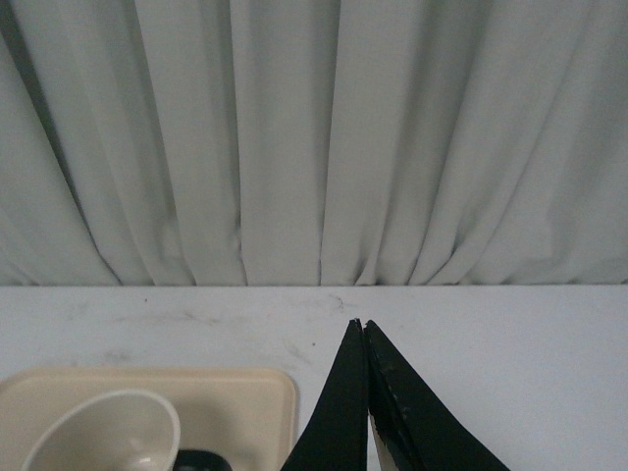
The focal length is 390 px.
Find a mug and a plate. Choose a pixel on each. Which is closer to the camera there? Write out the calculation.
Mug: pixel (103, 432), depth ≈ 29.6 cm
Plate: pixel (246, 393), depth ≈ 39.5 cm
Depths: 29.6 < 39.5
Closer: mug
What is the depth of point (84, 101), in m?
0.382
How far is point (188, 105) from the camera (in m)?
0.365
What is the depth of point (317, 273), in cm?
52.4
